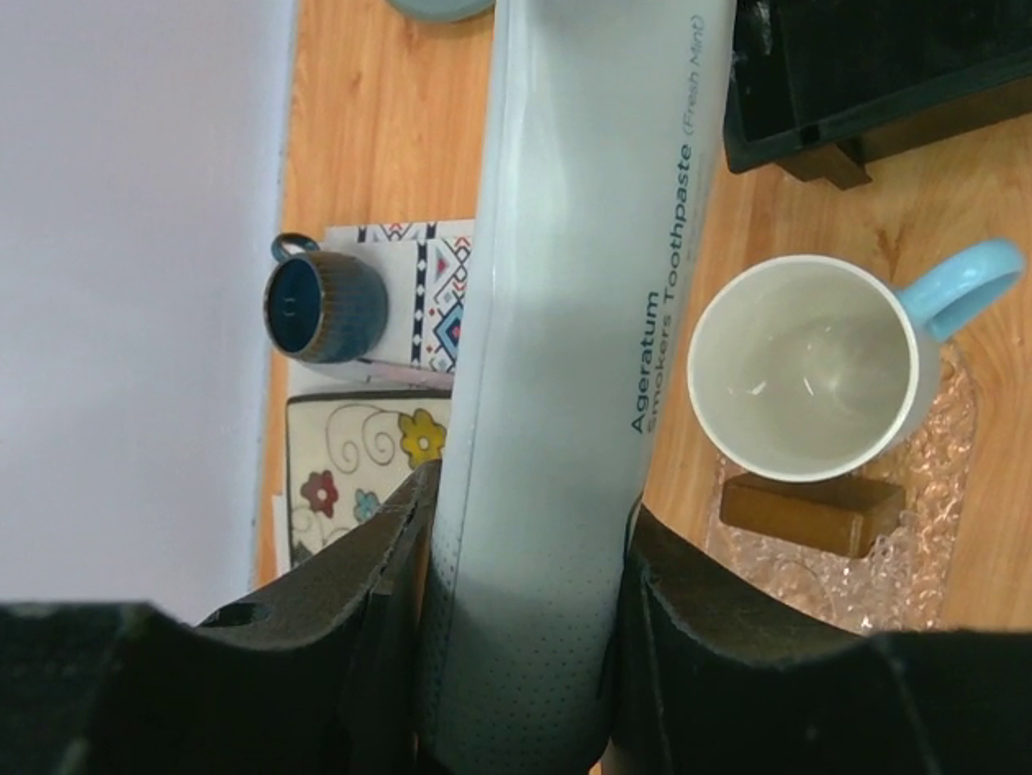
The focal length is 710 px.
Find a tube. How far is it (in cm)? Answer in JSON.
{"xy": [611, 58], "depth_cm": 8.2}
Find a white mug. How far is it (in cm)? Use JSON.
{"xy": [813, 366], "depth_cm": 33.4}
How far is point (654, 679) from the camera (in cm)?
6.6
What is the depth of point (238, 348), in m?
0.66
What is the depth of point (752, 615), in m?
0.07
